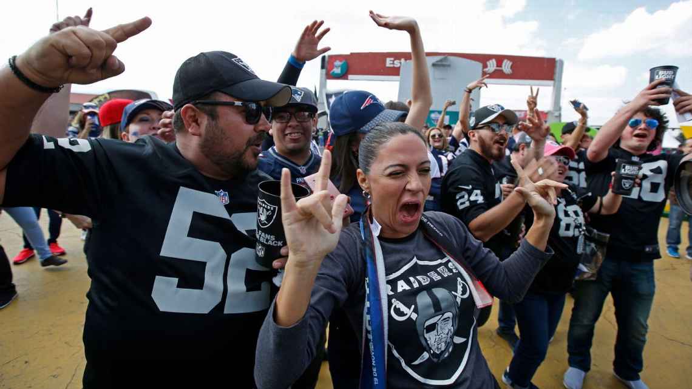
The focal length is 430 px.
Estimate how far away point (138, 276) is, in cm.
87.9
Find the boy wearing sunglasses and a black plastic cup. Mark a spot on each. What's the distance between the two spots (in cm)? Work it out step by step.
Boy wearing sunglasses: pixel (292, 138), depth ≈ 145.3 cm
Black plastic cup: pixel (272, 221), depth ≈ 82.8 cm
Offset in the image plane ≈ 24.4 cm
Depth offset = 145.3 − 82.8 = 62.5 cm
Distance = √(offset in the image plane² + depth offset²) = √(24.4² + 62.5²) = 67.1 cm
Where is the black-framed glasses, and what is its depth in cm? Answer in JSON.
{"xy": [247, 105], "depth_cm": 96.5}
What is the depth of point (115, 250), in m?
0.886
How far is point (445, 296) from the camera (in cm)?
94.3
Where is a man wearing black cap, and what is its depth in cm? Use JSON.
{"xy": [481, 181], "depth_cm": 150.7}
